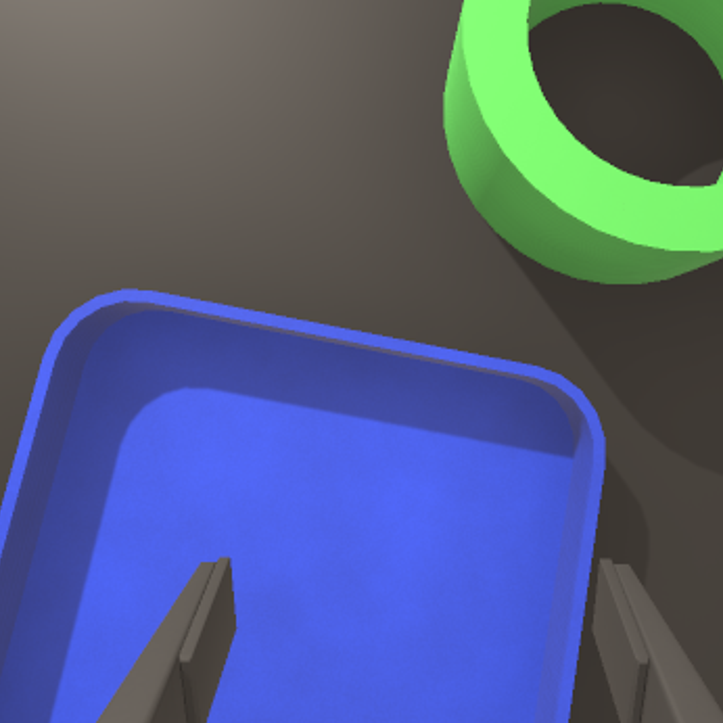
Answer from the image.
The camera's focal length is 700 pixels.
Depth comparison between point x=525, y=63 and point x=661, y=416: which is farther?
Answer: point x=661, y=416
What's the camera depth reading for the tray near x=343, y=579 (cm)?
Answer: 19.9 cm
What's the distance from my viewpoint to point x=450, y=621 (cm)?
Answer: 19.8 cm
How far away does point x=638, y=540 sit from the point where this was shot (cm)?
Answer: 20.1 cm
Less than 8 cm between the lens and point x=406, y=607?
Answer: no
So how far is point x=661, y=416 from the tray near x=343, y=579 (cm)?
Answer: 10.1 cm
